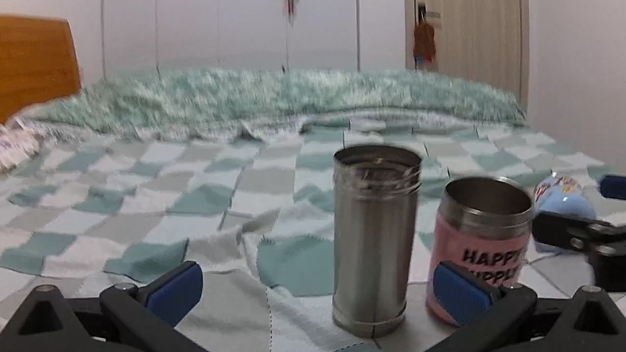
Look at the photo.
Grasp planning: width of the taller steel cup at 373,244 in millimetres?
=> 58
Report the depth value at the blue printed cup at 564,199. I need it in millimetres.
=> 353
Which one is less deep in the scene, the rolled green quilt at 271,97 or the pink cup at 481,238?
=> pink cup
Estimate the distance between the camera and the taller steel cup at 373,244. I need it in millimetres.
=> 248
